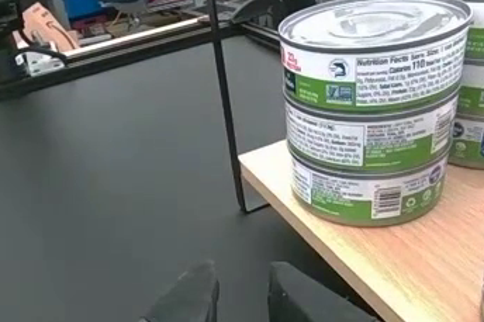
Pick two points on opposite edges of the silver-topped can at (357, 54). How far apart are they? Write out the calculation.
Real size: about 7.7 cm
Edge pixels: (283, 61), (465, 46)
Apparent size = sqrt((465 - 283)^2 + (61 - 46)^2) = 183 px
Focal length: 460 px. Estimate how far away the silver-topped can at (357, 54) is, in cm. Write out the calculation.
Distance from the camera = focal length * real size / apparent size = 460 * 7.7 / 183 = 19.4 cm
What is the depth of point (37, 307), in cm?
28.9
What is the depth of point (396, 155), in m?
0.21
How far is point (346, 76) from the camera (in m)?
0.19
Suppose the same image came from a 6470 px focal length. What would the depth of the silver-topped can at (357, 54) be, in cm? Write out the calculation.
Distance from the camera = focal length * real size / apparent size = 6470 * 7.7 / 183 = 272.2 cm
